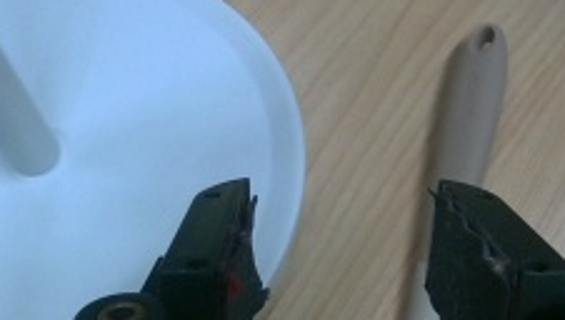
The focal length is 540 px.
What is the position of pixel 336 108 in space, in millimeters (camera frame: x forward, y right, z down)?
(237, 23, -22)

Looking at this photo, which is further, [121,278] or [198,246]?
[121,278]

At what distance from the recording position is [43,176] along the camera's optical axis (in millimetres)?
206

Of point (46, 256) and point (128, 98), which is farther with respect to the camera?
point (128, 98)

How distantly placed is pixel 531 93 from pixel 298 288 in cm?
13.9

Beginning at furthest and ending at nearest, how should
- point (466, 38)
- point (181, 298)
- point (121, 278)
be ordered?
point (466, 38) > point (121, 278) > point (181, 298)

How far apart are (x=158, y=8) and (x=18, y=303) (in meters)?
0.137

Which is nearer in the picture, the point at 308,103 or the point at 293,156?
the point at 293,156

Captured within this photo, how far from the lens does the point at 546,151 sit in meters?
0.231

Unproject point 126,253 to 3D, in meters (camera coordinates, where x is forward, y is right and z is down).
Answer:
(0.193, -0.056, 0.034)

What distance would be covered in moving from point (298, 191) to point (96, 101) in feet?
0.297

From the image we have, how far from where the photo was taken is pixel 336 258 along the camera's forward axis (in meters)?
0.204

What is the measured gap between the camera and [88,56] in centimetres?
23.3

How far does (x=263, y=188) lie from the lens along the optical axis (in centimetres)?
20.6

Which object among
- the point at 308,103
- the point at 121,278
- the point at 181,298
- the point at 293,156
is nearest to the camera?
the point at 181,298

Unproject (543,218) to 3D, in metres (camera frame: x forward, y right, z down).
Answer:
(0.215, 0.106, 0.024)

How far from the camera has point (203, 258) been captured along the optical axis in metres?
0.079

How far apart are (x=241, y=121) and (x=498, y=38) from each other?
117 millimetres

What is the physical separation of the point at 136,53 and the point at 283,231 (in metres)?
0.101

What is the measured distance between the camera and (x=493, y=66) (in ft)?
0.754

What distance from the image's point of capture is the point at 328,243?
207 millimetres

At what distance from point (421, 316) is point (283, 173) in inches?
2.91

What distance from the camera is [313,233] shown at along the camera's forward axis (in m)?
0.209
